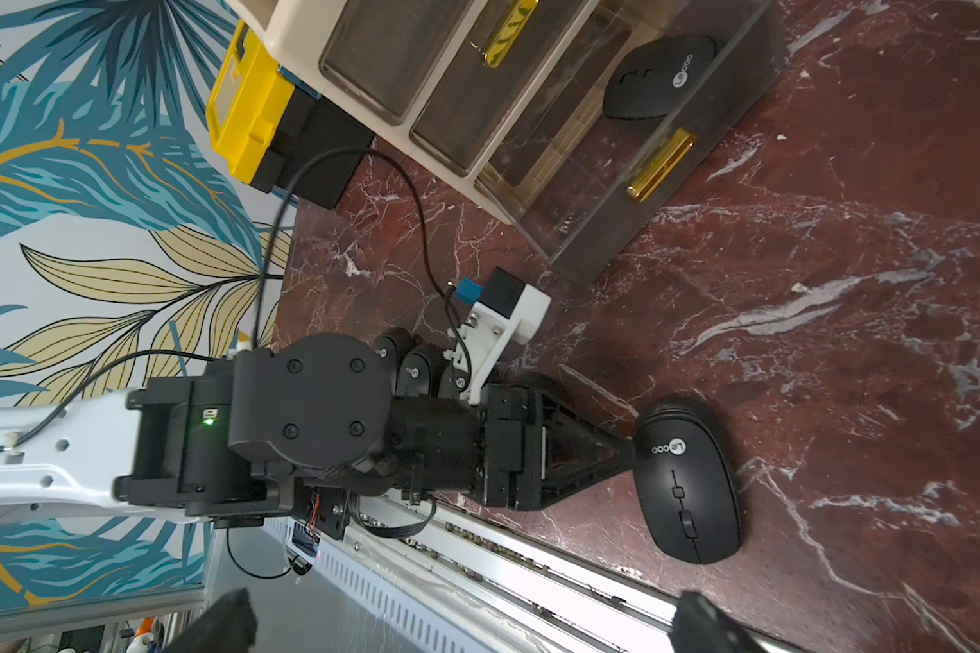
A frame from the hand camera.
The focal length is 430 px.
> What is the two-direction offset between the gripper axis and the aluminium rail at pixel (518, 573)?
right 5.0 cm and down 22.6 cm
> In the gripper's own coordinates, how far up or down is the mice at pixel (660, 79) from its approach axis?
up 12.2 cm
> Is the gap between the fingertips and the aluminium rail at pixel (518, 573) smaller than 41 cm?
yes
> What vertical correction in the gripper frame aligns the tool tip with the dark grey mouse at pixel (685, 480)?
down 9.5 cm
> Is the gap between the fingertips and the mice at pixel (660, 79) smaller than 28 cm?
no
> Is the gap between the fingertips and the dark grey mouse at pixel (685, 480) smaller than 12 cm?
no
